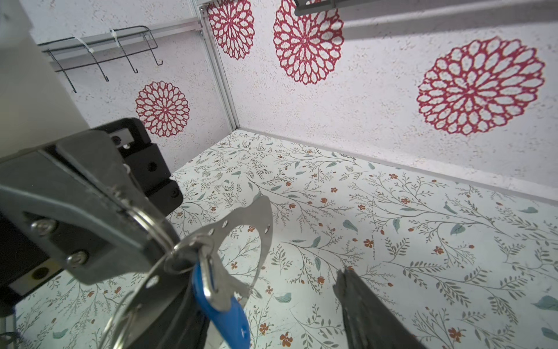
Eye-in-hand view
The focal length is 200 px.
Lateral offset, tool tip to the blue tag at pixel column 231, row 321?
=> left: 1.8 centimetres
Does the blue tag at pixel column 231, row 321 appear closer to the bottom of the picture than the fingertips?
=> yes
